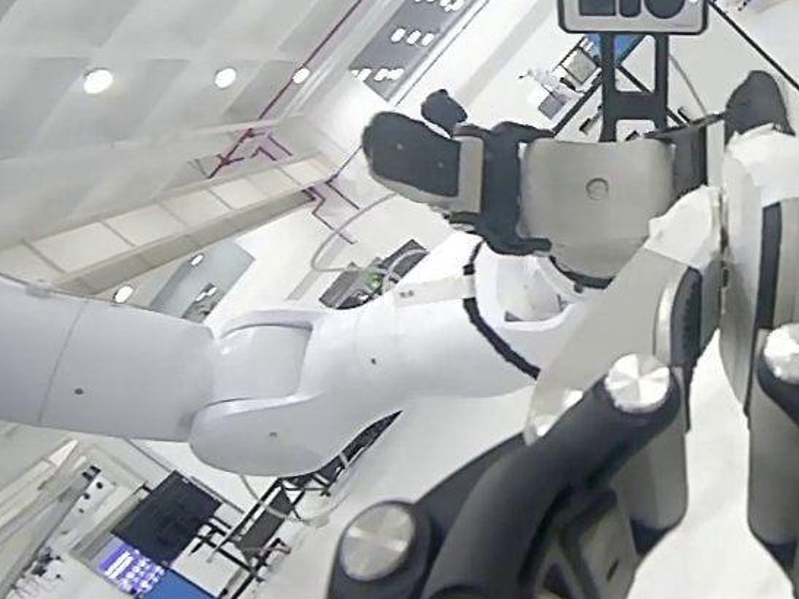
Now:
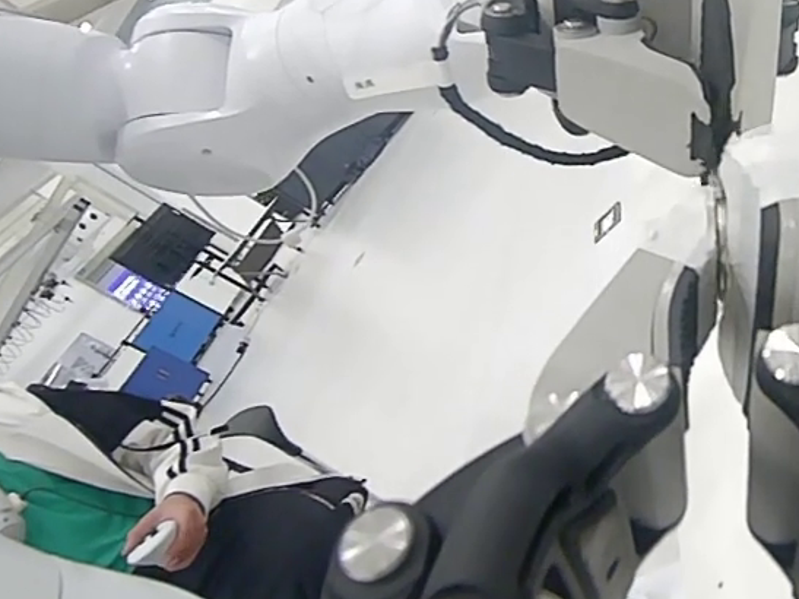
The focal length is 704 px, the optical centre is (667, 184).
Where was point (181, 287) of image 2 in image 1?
[178, 564]
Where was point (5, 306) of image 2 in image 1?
out of view
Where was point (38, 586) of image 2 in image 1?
out of view
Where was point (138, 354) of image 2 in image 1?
out of view
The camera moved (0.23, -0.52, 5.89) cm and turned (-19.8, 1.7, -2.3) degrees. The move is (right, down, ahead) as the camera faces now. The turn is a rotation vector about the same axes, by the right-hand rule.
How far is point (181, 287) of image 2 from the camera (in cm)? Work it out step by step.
Same point in image 1: (178, 564)
Lens distortion: too large to triangulate
Depth ≈ 461.1 cm
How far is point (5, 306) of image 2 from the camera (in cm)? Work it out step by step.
Same point in image 1: out of view, so can't triangulate
Depth ≈ 452.0 cm
